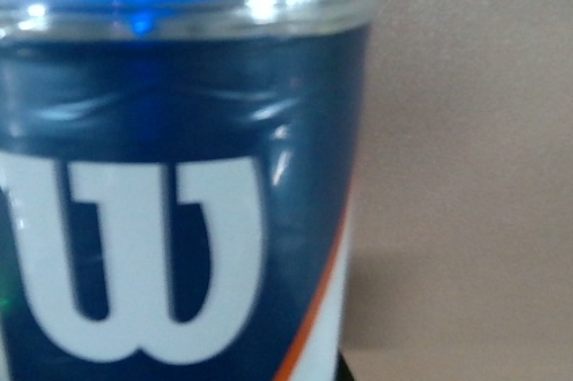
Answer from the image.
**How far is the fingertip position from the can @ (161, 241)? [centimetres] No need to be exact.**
about 8 cm

